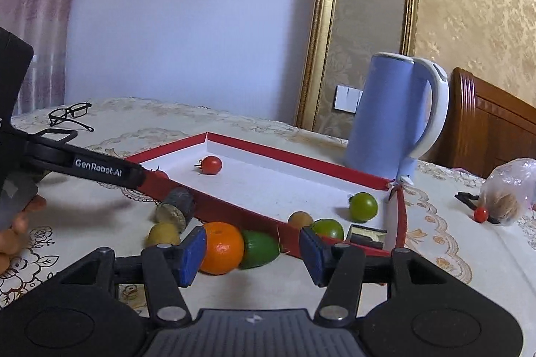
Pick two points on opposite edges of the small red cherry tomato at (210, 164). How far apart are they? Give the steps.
Real size ≈ 3.2 cm
Endpoints: (200, 172), (219, 158)
Size in pixels = sqrt((219 - 200)^2 + (172 - 158)^2) = 24 px
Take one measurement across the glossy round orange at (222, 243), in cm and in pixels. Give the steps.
Real size ≈ 4.0 cm
Endpoints: (220, 275), (225, 222)
Size in pixels = sqrt((225 - 220)^2 + (275 - 222)^2) = 53 px
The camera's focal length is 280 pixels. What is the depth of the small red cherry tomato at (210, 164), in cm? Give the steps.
Depth = focal length * real size / size in pixels = 280 * 3.2 / 24 = 37.3 cm
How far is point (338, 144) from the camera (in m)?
0.661
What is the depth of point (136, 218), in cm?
25.7
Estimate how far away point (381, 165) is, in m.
0.445
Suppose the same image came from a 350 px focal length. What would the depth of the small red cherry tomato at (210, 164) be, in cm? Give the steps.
Depth = focal length * real size / size in pixels = 350 * 3.2 / 24 = 46.7 cm
